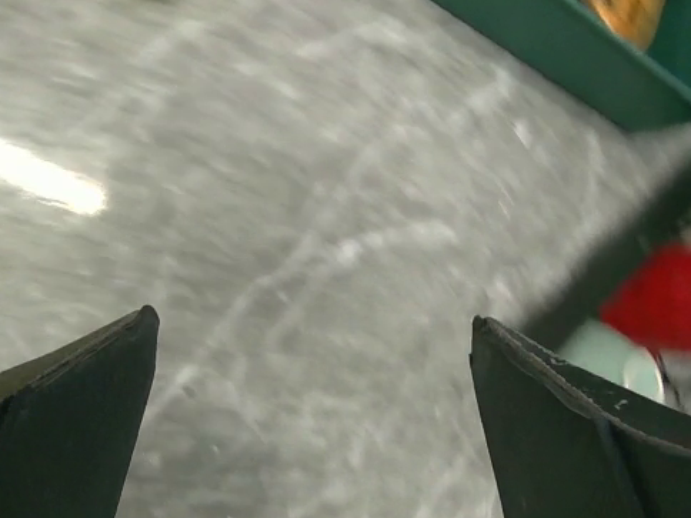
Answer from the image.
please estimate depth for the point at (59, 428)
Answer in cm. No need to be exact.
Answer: 10
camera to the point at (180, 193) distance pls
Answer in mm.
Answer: 321
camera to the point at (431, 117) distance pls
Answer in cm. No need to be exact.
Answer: 41
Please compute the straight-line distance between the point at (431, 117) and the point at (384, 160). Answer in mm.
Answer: 54
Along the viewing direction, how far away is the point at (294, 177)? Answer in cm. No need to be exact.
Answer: 36
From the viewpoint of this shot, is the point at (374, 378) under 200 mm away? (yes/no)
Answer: No.
